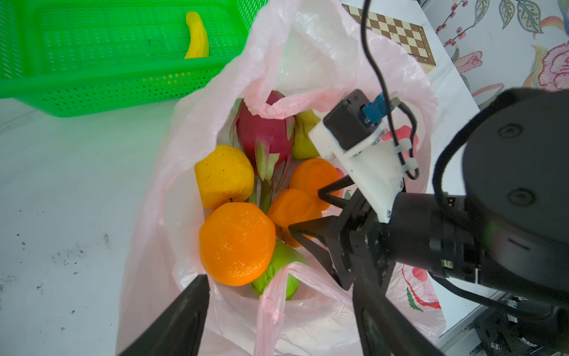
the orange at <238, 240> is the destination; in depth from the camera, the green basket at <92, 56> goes closer
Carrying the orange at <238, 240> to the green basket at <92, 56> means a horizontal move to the left in the frame.
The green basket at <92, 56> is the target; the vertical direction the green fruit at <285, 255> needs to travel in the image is up.
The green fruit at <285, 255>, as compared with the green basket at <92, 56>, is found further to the right in the image.
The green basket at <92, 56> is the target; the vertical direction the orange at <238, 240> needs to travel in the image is up.
